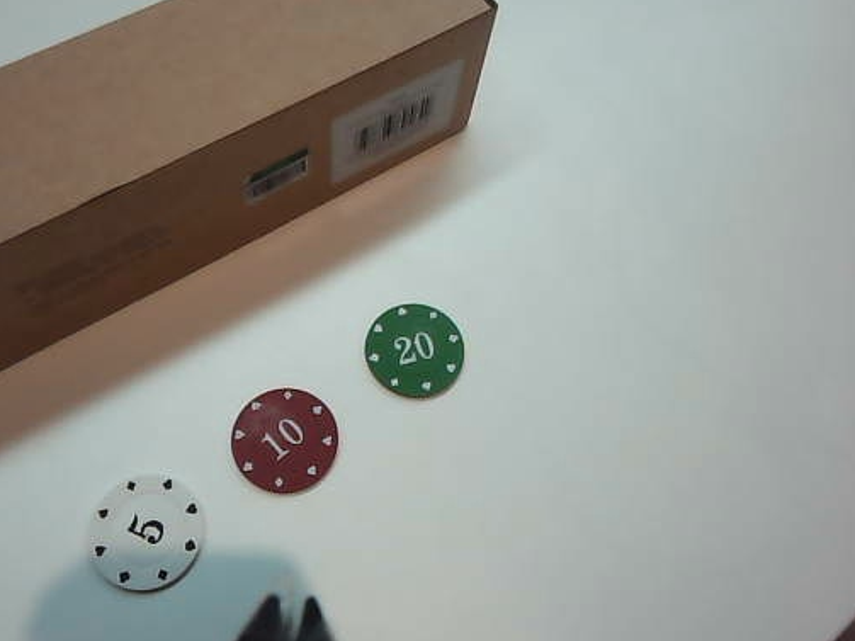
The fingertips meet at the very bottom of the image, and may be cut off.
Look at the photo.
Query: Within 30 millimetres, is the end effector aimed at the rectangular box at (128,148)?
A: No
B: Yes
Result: A
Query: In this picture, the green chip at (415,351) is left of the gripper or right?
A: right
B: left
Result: A
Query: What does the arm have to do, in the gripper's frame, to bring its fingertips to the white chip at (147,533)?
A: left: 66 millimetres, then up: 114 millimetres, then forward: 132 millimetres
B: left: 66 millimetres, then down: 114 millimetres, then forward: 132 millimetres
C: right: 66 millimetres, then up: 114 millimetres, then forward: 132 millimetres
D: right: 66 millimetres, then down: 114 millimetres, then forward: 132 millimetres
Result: B
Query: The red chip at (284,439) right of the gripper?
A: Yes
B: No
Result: B
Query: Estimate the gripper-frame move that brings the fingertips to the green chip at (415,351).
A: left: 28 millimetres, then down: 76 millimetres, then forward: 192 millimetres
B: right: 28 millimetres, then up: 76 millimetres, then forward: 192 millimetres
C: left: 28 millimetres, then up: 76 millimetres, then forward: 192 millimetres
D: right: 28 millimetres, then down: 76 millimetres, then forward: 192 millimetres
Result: D
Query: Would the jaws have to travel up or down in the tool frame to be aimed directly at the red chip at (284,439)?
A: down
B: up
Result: A
